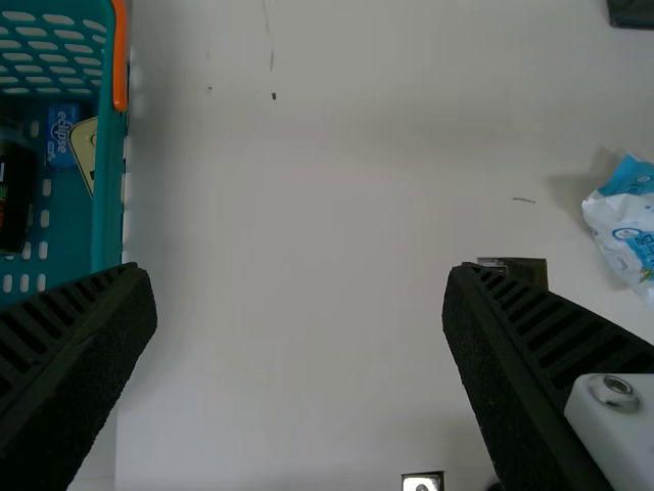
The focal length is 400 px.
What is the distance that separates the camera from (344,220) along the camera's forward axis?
36.0 centimetres

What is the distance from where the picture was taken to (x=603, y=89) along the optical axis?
1.340 ft

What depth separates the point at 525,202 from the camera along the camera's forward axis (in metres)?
0.38

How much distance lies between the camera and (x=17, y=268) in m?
0.45

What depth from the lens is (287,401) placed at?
334 mm

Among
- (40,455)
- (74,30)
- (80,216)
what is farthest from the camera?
(80,216)

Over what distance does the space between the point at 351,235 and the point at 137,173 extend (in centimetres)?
19.4

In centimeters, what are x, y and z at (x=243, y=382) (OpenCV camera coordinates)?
(-7.0, 11.9, 33.2)

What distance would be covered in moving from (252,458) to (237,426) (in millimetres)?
29

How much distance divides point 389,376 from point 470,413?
8.1cm

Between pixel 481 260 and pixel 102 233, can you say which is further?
pixel 481 260

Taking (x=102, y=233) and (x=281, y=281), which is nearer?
(x=102, y=233)

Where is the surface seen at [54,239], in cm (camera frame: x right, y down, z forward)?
(-31.6, 0.1, 45.8)

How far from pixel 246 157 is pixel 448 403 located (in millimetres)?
282

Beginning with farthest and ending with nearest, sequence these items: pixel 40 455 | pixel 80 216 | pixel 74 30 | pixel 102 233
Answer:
pixel 80 216 > pixel 74 30 > pixel 102 233 > pixel 40 455

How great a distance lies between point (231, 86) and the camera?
0.36 metres

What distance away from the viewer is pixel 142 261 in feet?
1.10

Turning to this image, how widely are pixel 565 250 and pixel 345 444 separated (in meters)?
0.27

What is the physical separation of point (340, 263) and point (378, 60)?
19.9 centimetres

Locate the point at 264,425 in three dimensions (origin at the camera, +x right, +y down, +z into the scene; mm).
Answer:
(-52, 154, 330)

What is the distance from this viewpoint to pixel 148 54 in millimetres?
358

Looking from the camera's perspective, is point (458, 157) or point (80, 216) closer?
point (458, 157)

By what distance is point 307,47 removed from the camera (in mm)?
377
